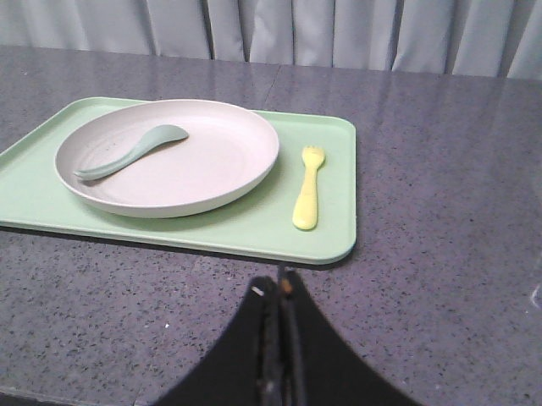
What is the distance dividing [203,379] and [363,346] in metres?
0.234

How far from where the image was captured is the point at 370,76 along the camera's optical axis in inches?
27.96

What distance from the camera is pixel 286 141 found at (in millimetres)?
509

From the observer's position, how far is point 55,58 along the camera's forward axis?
760 millimetres

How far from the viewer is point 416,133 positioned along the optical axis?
21.06 inches

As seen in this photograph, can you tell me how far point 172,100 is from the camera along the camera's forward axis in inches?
20.77

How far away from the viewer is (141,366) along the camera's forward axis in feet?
0.871

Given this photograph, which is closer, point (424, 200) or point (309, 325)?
point (309, 325)

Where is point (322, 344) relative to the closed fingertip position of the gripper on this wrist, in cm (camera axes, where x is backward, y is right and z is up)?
(3.8, 0.7, 0.4)

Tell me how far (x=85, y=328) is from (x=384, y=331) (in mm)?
205

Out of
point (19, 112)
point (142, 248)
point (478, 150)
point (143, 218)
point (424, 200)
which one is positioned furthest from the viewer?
point (19, 112)

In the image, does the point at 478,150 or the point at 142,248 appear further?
the point at 478,150

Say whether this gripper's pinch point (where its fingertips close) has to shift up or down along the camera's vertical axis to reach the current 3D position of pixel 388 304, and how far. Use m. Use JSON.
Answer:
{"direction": "down", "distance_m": 0.049}

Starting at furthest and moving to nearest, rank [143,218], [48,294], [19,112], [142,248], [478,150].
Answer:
1. [19,112]
2. [478,150]
3. [143,218]
4. [142,248]
5. [48,294]

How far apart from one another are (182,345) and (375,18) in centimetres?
62.6

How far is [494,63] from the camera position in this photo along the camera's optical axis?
707 millimetres

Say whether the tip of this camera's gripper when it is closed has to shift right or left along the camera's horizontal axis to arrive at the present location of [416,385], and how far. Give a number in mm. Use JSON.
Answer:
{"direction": "right", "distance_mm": 87}

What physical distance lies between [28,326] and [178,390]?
0.911ft

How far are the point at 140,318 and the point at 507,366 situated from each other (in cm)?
24.5

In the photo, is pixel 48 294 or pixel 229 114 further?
pixel 229 114

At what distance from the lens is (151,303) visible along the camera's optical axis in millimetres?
306

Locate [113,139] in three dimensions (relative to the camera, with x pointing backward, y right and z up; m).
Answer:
(-0.488, -0.181, 0.063)

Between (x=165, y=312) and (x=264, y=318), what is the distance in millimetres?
231

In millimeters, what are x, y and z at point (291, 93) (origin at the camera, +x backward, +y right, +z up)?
(-645, 36, 155)

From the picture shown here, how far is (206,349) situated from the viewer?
0.902 feet

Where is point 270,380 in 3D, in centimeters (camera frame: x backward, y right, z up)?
(-7.2, 0.0, -3.2)

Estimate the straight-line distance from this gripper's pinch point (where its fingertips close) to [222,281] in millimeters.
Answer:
215
